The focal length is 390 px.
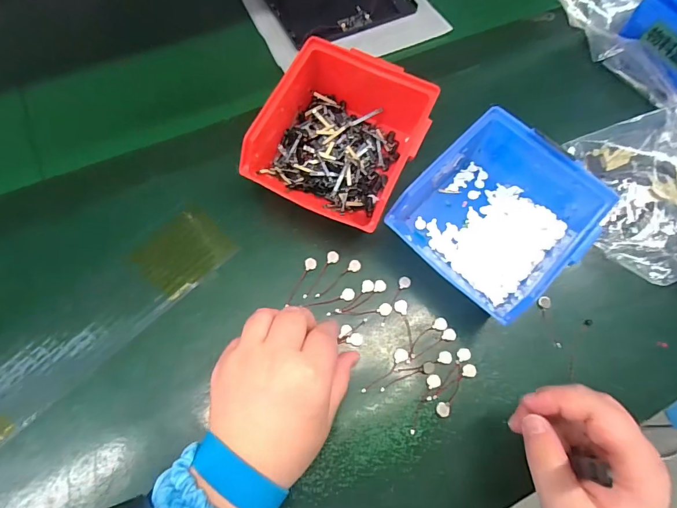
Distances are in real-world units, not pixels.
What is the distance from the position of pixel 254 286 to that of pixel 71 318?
0.465 ft

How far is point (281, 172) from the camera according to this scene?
13.81 inches

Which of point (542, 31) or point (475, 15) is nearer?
point (542, 31)

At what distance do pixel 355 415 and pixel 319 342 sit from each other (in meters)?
0.072

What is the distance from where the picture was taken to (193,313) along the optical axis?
31.3 centimetres

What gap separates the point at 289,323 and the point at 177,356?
107 millimetres

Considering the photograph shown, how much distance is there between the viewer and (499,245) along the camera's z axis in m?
0.341

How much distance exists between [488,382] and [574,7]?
42.1 cm

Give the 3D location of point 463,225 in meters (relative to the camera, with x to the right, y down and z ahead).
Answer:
(0.111, -0.026, 0.349)

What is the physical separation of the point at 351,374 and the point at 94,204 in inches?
10.41

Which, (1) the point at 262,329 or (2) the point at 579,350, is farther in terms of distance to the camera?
(2) the point at 579,350

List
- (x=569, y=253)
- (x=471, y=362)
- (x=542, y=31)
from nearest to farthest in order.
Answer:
(x=569, y=253), (x=471, y=362), (x=542, y=31)

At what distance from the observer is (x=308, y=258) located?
1.087 feet

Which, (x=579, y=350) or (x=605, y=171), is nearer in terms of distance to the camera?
(x=579, y=350)

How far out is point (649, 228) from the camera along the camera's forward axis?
34.1cm

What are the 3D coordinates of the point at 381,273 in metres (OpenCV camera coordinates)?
(0.036, 0.017, 0.331)

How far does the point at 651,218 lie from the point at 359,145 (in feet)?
0.869

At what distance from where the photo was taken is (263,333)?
25.3 cm

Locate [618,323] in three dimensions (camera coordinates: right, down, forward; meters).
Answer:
(0.234, 0.058, 0.326)

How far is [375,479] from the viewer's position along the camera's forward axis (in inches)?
10.90

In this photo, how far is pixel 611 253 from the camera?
33.9 cm

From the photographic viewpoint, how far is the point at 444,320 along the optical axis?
31.8cm

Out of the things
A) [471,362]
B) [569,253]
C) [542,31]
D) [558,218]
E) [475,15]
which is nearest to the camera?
[569,253]
